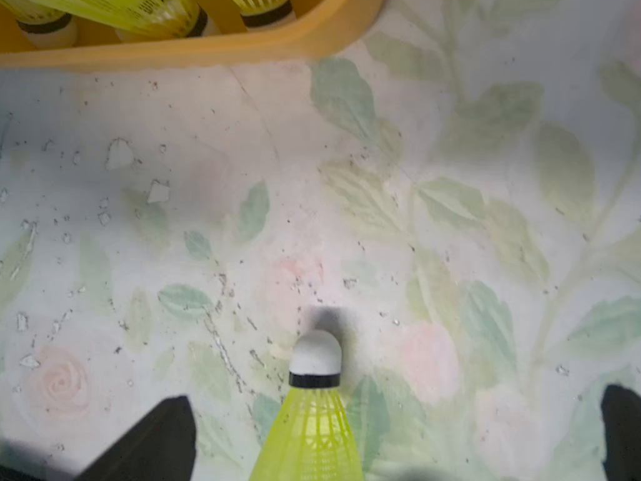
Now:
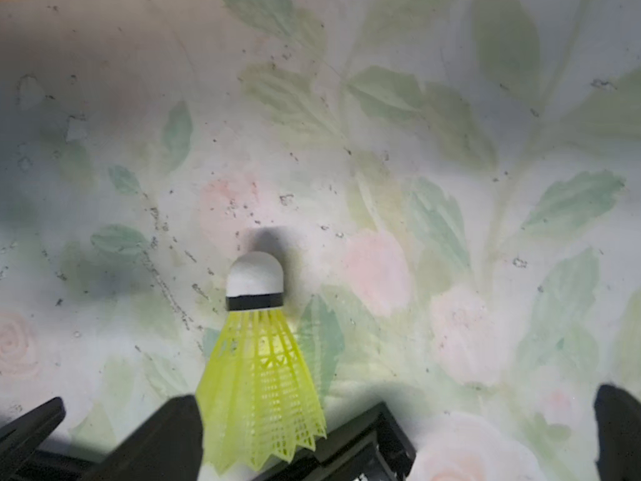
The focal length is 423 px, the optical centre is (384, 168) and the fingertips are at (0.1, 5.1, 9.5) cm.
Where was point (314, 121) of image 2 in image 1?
[383, 216]
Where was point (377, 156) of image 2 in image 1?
[438, 256]
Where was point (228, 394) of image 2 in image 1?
[292, 472]
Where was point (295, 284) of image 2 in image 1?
[349, 363]
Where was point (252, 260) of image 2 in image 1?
[317, 340]
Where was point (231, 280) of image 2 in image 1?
[297, 358]
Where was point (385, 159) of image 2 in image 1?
[446, 260]
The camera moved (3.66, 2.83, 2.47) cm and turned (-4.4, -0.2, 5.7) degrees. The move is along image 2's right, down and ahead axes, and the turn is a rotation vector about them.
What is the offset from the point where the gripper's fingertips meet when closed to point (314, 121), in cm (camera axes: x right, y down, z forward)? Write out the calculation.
Match in image 1: (383, 216)
Lens distortion: small
With the camera's turn undone = (383, 216) rotated by (4.4, 0.2, -5.7) degrees = (388, 183)
Disparity in x = 388 - 314 = 74 px
Pixels from centre = 388 - 384 = 4 px
Depth = (focal length * move right - pixels from centre * move ahead) / disparity = (423 * 3.66 - 4 * 2.47) / 74 = (1548.18 - 9.88) / 74 = 1538.3 / 74 = 20.8 cm
Right of the camera = (x - centre x) * depth / focal length = (314 - 384) * 20.8 / 423 = -3.4 cm
Down from the camera = (y - centre y) * depth / focal length = (121 - 168) * 20.8 / 423 = -2.3 cm
Offset = (right, down, depth) - fingertips = (-3.4, -2.3, 20.8) - (0.1, 5.1, 9.5) = (-3.5, -7.4, 11.3) cm
Would the fingertips close on that exact spot? no
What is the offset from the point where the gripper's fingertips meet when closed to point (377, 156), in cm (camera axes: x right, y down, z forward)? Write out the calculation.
Match in image 1: (438, 256)
Lens distortion: small
With the camera's turn undone = (438, 256) rotated by (4.4, 0.2, -5.7) degrees = (446, 217)
Disparity in x = 446 - 377 = 69 px
Pixels from centre = 446 - 384 = 62 px
Depth = (focal length * move right - pixels from centre * move ahead) / disparity = (423 * 3.66 - 62 * 2.47) / 69 = (1548.18 - 153.14) / 69 = 1395.04 / 69 = 20.2 cm
Right of the camera = (x - centre x) * depth / focal length = (377 - 384) * 20.2 / 423 = -0.3 cm
Down from the camera = (y - centre y) * depth / focal length = (156 - 168) * 20.2 / 423 = -0.6 cm
Offset = (right, down, depth) - fingertips = (-0.3, -0.6, 20.2) - (0.1, 5.1, 9.5) = (-0.4, -5.7, 10.7) cm
Would the fingertips close on that exact spot? no
